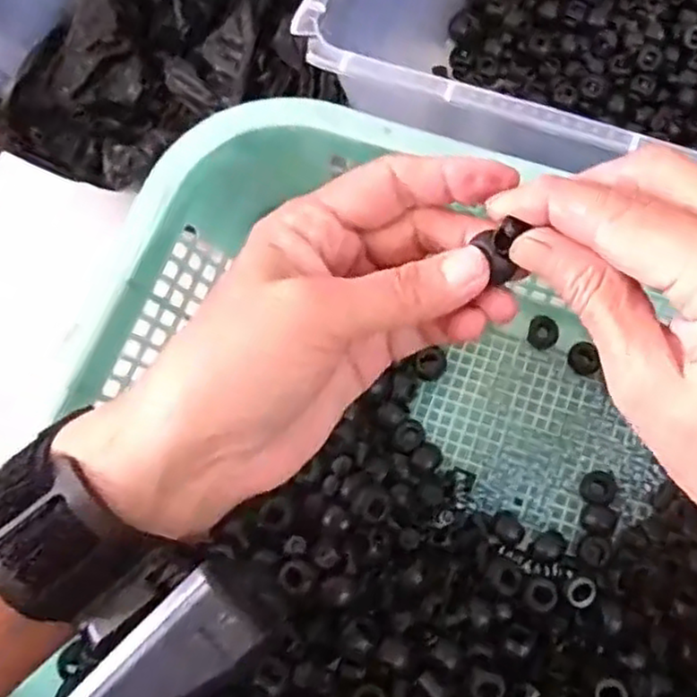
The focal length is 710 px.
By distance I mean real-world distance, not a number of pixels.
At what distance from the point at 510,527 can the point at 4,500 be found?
0.687ft

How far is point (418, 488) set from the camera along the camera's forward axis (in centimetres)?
34.4

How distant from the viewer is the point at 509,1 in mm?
440

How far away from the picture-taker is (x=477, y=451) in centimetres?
36.1

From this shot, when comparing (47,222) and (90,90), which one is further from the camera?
(47,222)

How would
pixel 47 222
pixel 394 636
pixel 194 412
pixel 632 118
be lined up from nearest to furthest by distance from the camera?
pixel 194 412 < pixel 394 636 < pixel 632 118 < pixel 47 222

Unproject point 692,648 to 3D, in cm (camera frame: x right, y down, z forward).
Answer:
(15.4, 13.5, 29.9)

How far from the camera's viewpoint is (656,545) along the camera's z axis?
327 mm

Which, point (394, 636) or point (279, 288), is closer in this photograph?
point (279, 288)

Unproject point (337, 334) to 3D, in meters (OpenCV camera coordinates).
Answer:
(-0.002, -0.004, 0.217)

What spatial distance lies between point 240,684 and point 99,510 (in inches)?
5.07

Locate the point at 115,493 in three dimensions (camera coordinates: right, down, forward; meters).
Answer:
(-0.066, 0.042, 0.231)

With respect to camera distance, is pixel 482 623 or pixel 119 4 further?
pixel 119 4

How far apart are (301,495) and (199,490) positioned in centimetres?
11.7

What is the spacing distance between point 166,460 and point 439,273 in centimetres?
9.9

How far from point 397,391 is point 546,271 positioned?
16.4 centimetres

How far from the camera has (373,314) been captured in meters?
0.219

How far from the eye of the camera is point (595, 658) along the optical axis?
12.01 inches

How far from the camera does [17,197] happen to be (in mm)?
499

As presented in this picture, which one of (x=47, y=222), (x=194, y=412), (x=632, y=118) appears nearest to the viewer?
(x=194, y=412)

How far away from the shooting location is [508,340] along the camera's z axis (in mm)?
377

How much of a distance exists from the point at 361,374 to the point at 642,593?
17.6 centimetres

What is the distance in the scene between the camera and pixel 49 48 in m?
0.422
